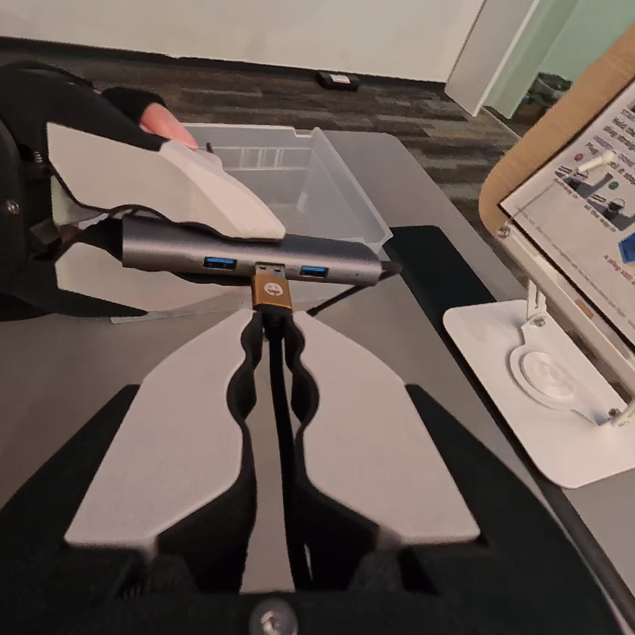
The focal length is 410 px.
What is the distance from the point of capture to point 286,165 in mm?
554

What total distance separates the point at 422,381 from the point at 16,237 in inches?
15.22

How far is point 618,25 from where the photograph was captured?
3.612 meters

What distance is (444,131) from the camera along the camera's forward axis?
9.479 feet

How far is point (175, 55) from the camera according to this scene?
2.501 metres

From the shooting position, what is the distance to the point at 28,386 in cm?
32.9

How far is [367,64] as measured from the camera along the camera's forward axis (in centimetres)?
302.6

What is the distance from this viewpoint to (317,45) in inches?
110.11

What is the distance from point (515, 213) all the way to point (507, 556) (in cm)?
39.8

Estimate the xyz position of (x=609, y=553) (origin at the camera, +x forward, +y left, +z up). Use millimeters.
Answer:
(380, -253, -209)

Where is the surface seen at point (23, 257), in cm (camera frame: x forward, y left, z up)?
(16.3, 12.3, 2.4)

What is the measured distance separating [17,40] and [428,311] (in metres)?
2.840

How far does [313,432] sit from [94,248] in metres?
0.130

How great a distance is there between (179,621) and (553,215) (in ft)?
1.410

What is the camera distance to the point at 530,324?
535mm

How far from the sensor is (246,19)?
2520 millimetres

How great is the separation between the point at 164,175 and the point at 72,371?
276 millimetres

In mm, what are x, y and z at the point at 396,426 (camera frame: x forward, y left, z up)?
(85, -16, -23)
